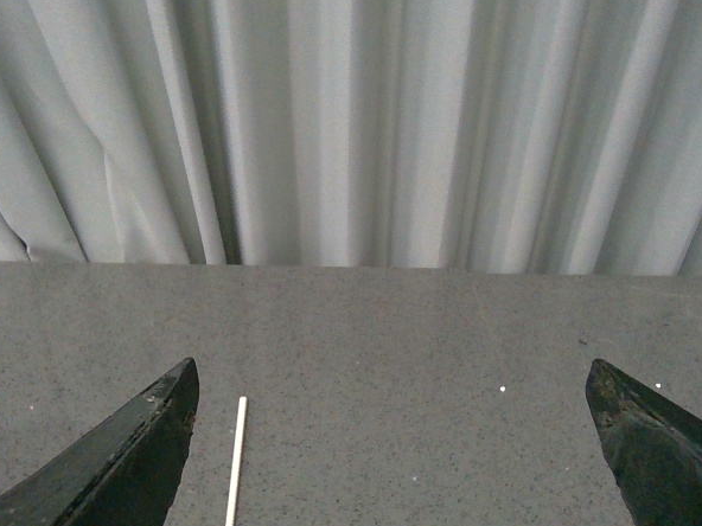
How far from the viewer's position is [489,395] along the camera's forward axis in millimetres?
479

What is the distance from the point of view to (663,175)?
665 mm

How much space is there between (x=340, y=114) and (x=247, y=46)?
13.5 centimetres

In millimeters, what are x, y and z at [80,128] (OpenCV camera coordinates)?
(-352, -175, 604)

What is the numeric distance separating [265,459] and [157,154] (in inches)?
16.68

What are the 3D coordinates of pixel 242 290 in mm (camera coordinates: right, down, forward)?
(-147, 38, 639)

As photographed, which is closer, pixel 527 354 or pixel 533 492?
pixel 533 492

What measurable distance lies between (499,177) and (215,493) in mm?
523

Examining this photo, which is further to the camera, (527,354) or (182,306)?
(182,306)

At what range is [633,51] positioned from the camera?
0.55 m

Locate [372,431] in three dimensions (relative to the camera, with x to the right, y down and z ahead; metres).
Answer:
(0.020, 0.157, 0.436)

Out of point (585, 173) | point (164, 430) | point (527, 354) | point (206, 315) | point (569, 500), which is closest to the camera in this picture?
point (164, 430)

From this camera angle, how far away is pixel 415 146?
637mm

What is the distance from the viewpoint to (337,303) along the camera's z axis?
61.6cm

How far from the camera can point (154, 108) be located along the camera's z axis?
0.59 meters

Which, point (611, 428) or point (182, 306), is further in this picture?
point (182, 306)

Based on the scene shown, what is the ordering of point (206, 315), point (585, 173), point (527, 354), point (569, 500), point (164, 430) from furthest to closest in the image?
point (585, 173) → point (206, 315) → point (527, 354) → point (569, 500) → point (164, 430)

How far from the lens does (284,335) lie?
0.56 m

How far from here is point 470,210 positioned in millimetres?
694

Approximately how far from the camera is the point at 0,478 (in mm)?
389

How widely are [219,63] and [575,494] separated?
1.904 feet

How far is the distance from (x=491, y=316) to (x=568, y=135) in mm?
268

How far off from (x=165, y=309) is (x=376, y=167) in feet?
1.11
